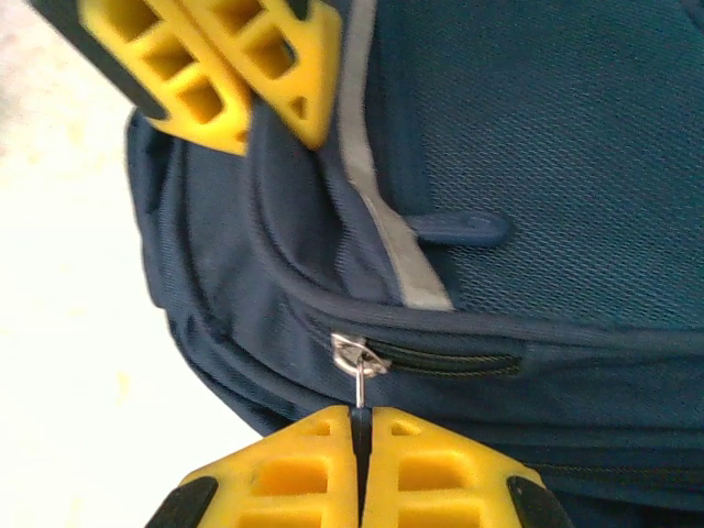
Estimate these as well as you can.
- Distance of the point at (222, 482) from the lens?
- The camera is 6.3 centimeters from the point at (222, 482).
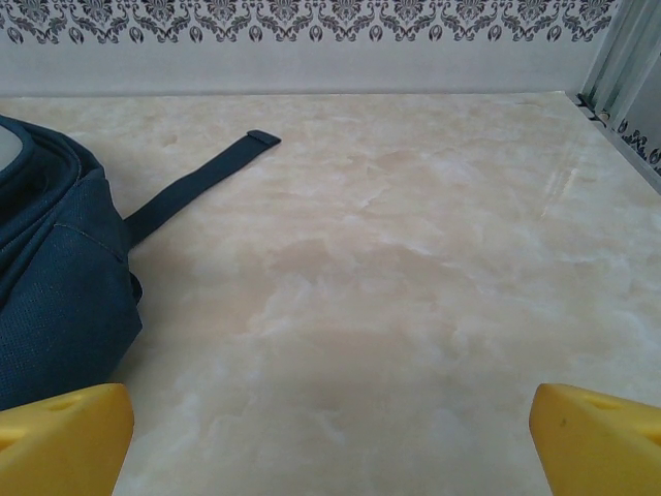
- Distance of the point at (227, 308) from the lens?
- The camera is 22.0 centimeters from the point at (227, 308).
